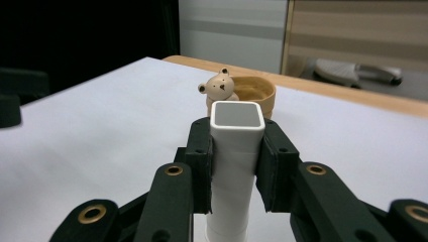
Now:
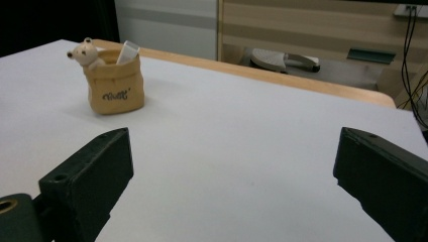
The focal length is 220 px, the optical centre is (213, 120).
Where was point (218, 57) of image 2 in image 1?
[282, 70]
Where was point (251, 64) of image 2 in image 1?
[315, 76]
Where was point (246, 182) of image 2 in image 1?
out of view
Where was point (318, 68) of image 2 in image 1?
[399, 81]
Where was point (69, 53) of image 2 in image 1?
[201, 87]
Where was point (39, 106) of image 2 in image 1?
[146, 139]
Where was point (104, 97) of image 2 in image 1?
hidden
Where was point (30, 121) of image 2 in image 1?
[141, 160]
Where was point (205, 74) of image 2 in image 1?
[324, 102]
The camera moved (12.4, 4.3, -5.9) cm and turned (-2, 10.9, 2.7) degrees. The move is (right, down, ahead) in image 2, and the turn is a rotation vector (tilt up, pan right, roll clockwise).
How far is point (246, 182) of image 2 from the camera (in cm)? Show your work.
Same point in image 1: out of view, so can't triangulate
Estimated depth ≈ 23.0 cm
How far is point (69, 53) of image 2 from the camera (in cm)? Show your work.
Same point in image 1: (201, 87)
Lens distortion: small
Without the rotation = (201, 87) rotated by (2, -10.9, -2.7) degrees = (156, 80)
Disparity in x = 156 − 69 = 87 px
Pixels from centre = 156 − 213 = -57 px
Depth = (focal length × move right − pixels from centre × move ahead) ÷ disparity = (220 × 12.4 − (-57) × (-5.9)) ÷ 87 = (2728 − 336.3) ÷ 87 = 2391.7 ÷ 87 = 27.5 cm
